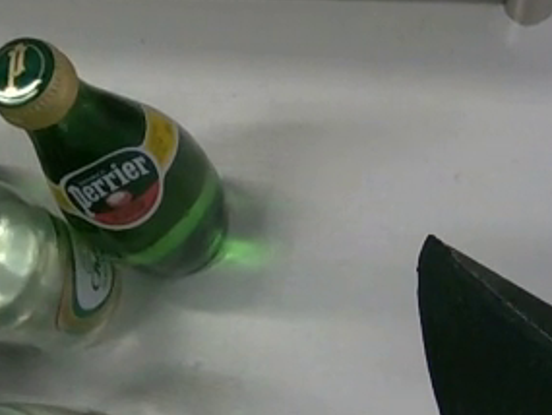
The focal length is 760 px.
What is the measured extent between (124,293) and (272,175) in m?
0.10

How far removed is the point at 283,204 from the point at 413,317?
8.6cm

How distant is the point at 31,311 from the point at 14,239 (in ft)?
0.11

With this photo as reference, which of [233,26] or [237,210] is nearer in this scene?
[237,210]

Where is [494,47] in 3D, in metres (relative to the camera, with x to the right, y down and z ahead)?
(0.115, -0.085, 0.408)

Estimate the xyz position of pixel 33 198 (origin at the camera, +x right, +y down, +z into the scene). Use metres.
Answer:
(-0.138, -0.005, 0.426)

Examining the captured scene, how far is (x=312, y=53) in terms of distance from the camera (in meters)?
0.42

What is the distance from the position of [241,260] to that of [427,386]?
4.31 inches

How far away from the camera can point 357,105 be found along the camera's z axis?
41.1 centimetres

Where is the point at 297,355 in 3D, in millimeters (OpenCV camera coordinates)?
(10, 72, 380)

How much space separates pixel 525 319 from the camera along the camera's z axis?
10.4 centimetres

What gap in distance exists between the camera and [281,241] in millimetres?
397

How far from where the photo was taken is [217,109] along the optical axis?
424 millimetres

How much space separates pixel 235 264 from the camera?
39.7cm

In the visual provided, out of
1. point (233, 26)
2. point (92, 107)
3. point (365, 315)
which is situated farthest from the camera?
point (233, 26)

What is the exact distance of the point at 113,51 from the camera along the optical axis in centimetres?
44.6

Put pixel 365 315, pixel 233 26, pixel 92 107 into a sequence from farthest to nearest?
1. pixel 233 26
2. pixel 365 315
3. pixel 92 107

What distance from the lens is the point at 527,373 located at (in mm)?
97

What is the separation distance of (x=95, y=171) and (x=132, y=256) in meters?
0.06

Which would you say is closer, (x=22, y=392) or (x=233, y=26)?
(x=22, y=392)

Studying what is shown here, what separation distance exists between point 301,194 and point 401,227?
0.178ft

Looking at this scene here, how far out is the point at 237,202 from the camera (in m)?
0.41
